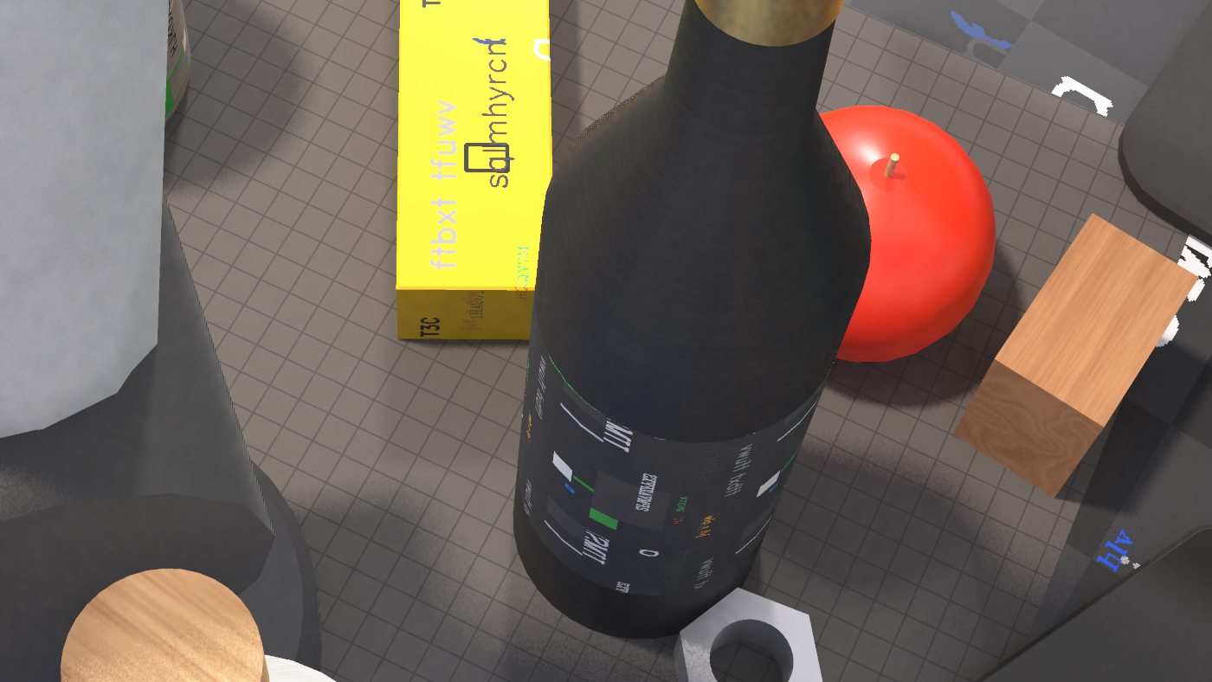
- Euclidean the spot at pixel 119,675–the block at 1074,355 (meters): 0.380
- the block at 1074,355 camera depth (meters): 0.636
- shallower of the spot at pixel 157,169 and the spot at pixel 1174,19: spot at pixel 157,169
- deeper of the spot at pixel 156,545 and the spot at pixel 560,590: spot at pixel 560,590
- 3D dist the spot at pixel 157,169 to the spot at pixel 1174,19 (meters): 0.481
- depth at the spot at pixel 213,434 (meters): 0.436
